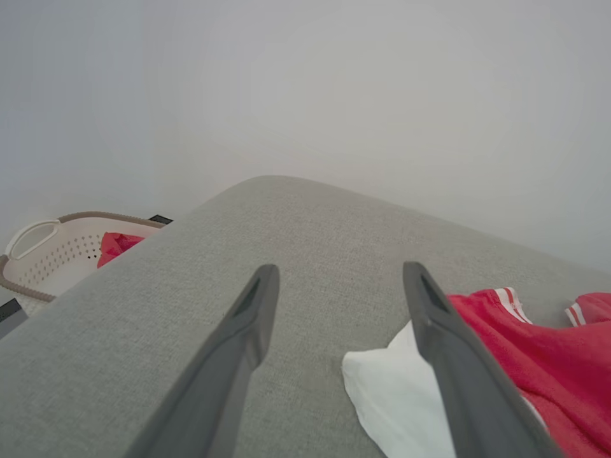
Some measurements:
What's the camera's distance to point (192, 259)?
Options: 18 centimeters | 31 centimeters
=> 31 centimeters
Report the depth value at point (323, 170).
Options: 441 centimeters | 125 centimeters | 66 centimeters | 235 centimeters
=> 66 centimeters
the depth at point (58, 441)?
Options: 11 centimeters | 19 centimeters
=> 19 centimeters
